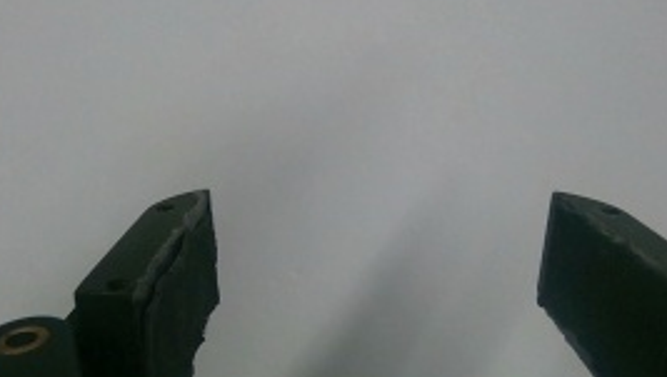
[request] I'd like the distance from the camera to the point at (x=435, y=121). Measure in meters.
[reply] The camera is 0.195 meters from the point at (x=435, y=121).
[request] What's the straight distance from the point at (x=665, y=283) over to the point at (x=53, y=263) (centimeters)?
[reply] Estimated: 15.9 centimeters.
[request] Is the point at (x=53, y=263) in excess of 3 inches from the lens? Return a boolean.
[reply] True
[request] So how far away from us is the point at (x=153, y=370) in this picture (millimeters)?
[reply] The point at (x=153, y=370) sits about 71 millimeters away.
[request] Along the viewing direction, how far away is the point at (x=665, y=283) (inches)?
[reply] 2.8 inches, roughly.
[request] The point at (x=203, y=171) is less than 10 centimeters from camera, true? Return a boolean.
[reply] False
